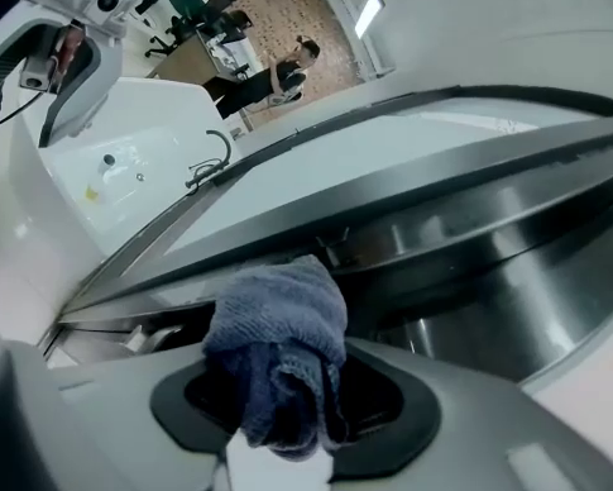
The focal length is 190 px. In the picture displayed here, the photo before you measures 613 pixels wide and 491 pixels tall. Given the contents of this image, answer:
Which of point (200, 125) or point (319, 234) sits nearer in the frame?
point (319, 234)

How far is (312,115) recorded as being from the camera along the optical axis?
7.019ft

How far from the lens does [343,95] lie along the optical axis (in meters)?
2.030

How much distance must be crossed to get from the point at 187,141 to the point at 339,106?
184.9cm

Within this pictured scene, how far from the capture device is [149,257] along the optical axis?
754mm

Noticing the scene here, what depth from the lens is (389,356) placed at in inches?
2.97

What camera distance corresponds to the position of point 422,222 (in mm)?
117

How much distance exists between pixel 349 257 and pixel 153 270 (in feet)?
0.837

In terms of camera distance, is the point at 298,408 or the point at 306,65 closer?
the point at 298,408

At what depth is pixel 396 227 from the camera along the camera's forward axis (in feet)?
0.409

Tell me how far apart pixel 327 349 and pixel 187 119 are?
1833mm

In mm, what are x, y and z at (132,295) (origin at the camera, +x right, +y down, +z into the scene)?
(-256, 75, 214)

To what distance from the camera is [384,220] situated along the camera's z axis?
0.133 meters

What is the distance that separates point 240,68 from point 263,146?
971 mm

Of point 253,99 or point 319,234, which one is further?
point 253,99

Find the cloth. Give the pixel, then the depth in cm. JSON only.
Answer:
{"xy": [277, 337], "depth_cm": 7.2}

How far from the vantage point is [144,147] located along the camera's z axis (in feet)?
3.356

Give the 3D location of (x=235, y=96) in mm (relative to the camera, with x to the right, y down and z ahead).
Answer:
(-758, -1631, 1686)
